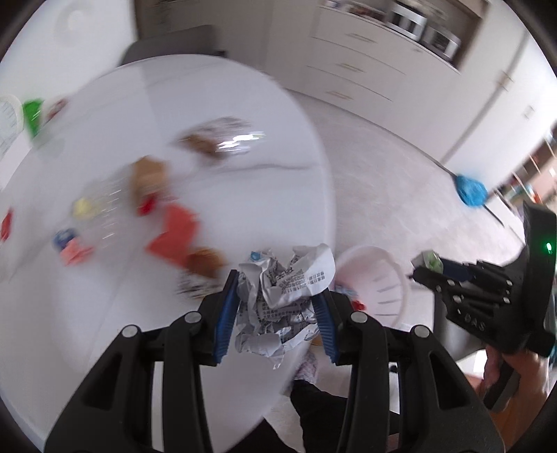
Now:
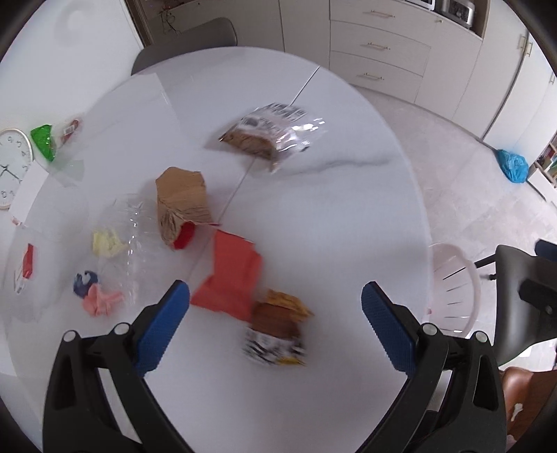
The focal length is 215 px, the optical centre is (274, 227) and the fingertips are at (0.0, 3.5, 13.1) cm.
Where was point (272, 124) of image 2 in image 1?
[222, 132]
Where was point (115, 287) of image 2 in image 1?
[88, 242]
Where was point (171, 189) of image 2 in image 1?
[144, 171]
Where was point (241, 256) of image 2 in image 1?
[184, 222]
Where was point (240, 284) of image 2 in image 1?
[180, 240]
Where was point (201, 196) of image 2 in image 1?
[164, 178]
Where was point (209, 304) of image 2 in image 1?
[159, 253]
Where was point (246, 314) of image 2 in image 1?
[182, 261]
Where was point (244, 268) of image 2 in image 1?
[185, 230]
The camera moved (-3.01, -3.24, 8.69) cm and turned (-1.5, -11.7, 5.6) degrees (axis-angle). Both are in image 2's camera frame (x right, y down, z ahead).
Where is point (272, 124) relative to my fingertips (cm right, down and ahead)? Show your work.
Match in image 1: (222, 132)
Lens distortion: too large to triangulate
Estimated depth ≈ 22.3 cm
Right of the camera ≈ -0.2 cm
Down from the camera ≈ -11.6 cm
Offset = (right, down, depth) − fingertips = (-0.2, -11.6, 22.3) − (0.0, 3.5, 13.1) = (-0.2, -15.1, 9.2) cm
Between the fingers? no
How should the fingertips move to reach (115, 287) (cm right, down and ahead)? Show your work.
Match in image 1: (88, 242)
Lens distortion: too large to triangulate
Estimated depth ≈ 20.4 cm
Right of the camera ≈ -19.6 cm
Down from the camera ≈ 7.5 cm
Offset = (right, down, depth) − fingertips = (-19.6, 7.5, 20.4) − (0.0, 3.5, 13.1) = (-19.6, 4.0, 7.3) cm
Between the fingers? no
